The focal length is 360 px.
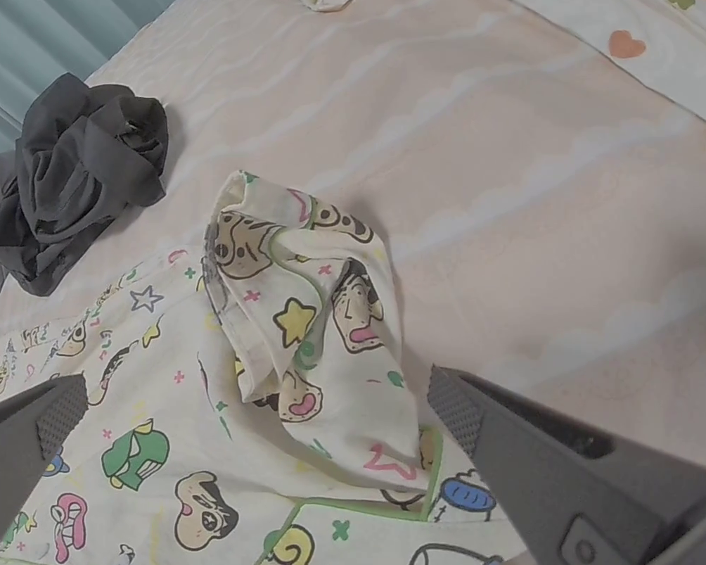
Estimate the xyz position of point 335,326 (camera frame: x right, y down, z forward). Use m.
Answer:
(-0.008, 0.020, 0.173)

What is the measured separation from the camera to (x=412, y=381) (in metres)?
0.165

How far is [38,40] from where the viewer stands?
828 millimetres

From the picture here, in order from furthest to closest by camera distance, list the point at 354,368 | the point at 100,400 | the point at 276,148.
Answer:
the point at 276,148 → the point at 100,400 → the point at 354,368

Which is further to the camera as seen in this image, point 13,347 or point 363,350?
point 13,347

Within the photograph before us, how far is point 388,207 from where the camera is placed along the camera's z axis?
8.09 inches

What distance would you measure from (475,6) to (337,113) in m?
0.149

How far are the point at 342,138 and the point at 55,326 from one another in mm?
313

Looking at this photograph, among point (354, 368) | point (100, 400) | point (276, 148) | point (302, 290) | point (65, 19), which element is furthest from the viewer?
point (65, 19)

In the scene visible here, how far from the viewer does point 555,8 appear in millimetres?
199

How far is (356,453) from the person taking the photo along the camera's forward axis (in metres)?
0.130

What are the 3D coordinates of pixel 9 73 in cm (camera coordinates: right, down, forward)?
(-137.1, -80.6, 87.2)

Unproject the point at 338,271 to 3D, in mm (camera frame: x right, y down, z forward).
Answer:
(-7, -5, 188)

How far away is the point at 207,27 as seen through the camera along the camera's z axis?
45.1 centimetres

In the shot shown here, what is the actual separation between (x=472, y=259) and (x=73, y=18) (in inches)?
60.88

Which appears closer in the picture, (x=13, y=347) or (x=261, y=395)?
(x=261, y=395)

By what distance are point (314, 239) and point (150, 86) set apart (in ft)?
1.612

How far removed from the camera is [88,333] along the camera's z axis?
9.50 inches

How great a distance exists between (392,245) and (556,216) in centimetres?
8.1

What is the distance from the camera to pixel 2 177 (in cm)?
41.1

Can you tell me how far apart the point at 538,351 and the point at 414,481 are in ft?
0.239

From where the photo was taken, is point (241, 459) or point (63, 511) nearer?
point (241, 459)

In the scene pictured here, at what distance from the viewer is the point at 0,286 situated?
0.421m
